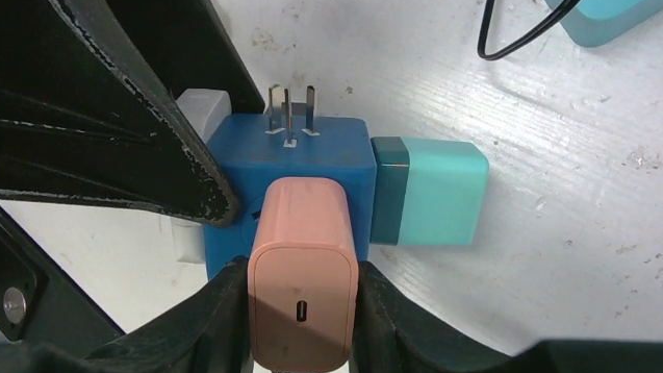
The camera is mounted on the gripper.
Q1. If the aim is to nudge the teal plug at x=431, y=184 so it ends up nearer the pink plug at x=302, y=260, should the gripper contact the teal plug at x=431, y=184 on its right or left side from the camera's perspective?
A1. Right

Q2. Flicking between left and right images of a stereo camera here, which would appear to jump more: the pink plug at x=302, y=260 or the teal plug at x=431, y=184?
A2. The pink plug

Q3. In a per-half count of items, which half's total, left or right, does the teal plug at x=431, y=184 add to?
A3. Right

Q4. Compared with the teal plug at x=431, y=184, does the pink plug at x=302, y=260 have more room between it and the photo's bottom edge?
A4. No

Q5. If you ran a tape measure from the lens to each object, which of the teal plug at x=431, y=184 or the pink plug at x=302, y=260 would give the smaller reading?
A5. The pink plug

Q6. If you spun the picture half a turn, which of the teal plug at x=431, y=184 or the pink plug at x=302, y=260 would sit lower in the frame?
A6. The teal plug

